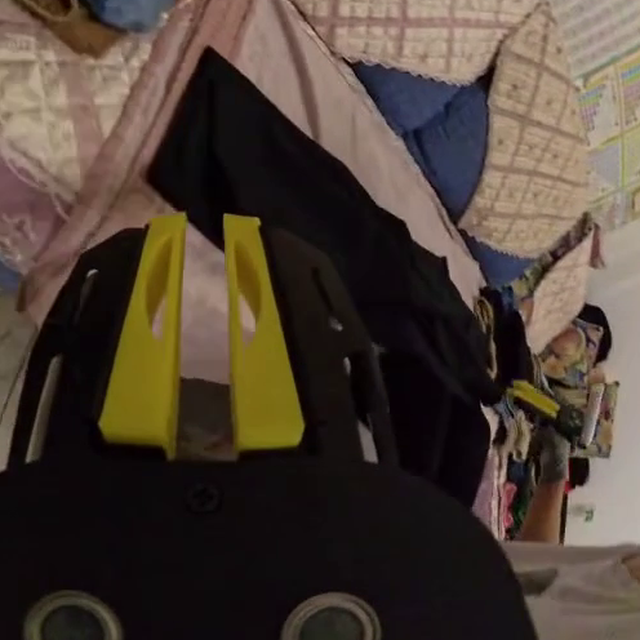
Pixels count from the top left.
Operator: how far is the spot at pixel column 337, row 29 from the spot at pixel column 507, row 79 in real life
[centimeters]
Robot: 80.4 cm
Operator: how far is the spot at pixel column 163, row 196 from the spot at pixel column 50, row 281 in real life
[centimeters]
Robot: 17.8 cm
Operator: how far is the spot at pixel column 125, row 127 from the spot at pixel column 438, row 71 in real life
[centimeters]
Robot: 115.1 cm
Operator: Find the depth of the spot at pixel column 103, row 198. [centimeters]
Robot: 31.2 cm
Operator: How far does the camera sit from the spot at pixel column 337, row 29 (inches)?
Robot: 33.4 in
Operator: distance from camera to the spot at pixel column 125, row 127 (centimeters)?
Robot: 31.7 cm
